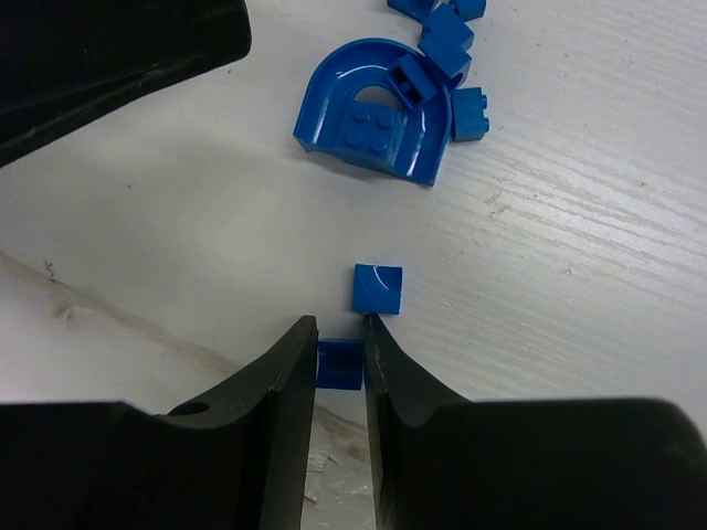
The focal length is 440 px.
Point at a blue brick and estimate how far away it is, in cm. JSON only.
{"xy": [377, 282], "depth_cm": 15.1}
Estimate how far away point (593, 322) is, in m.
0.144
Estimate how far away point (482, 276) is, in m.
0.149
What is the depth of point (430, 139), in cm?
14.4
